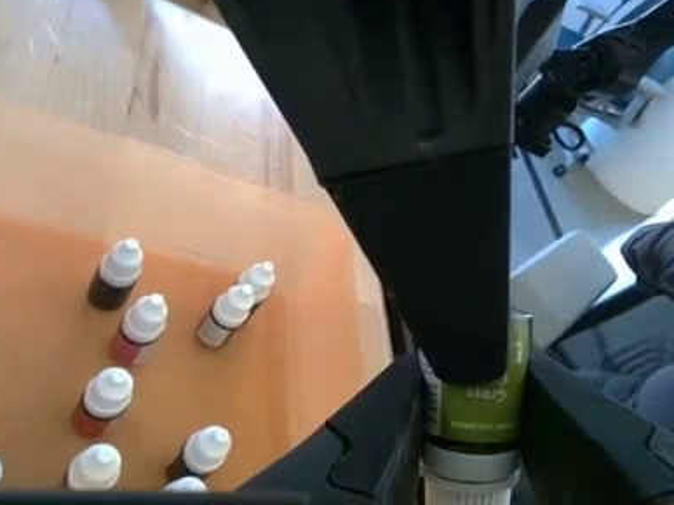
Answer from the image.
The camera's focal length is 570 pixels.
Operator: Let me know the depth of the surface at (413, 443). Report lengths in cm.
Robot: 8.3
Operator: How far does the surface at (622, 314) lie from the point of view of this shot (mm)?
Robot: 983
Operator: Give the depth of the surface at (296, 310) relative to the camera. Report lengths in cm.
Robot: 36.3
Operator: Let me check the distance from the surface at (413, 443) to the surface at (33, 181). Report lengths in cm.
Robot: 30.4
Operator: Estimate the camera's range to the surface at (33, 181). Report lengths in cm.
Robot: 32.4
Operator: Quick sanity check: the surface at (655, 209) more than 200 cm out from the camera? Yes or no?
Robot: yes
